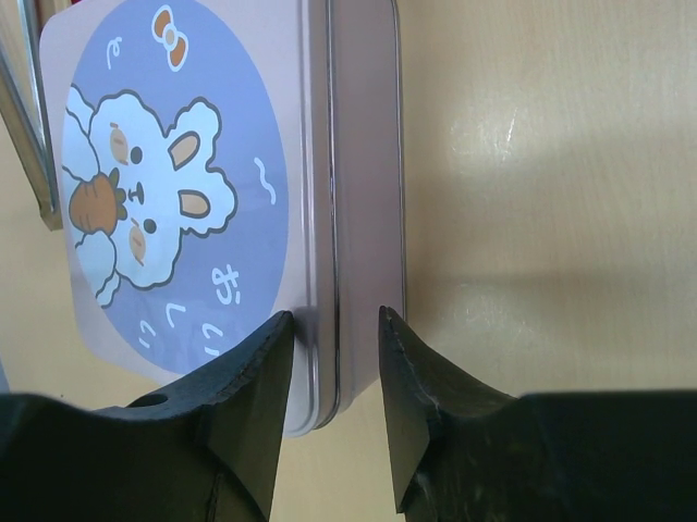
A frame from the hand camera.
camera-to-point at [92, 102] distance (mm): 196
the point at [341, 201] depth value (mm): 147
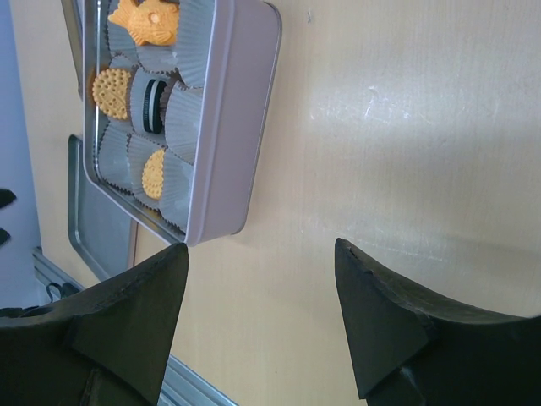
camera-to-point at [455, 90] distance (mm): 165
the point at [122, 299] depth value (mm): 85
